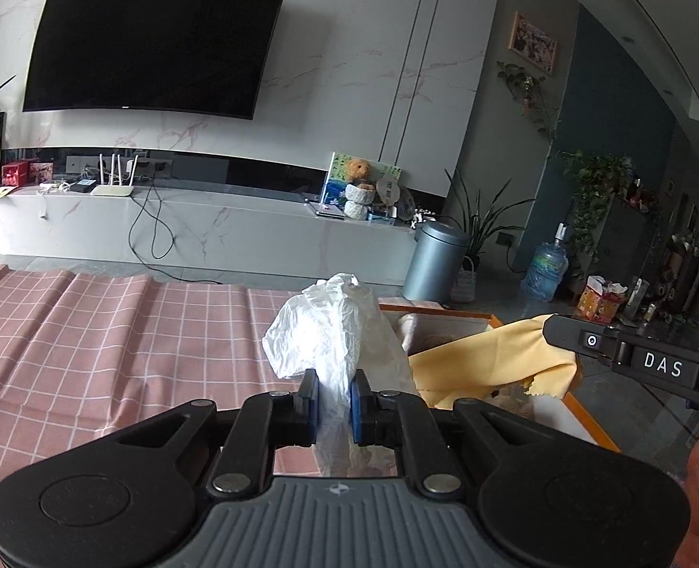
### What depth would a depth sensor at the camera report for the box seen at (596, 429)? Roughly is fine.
12 inches

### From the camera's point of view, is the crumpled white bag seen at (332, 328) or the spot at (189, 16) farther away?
the spot at (189, 16)

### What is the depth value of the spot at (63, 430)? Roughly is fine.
10 inches

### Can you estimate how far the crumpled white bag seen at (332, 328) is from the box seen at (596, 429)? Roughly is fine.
14 inches

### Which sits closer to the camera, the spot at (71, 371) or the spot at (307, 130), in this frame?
the spot at (71, 371)

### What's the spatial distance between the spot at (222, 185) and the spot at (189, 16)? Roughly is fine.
33 inches

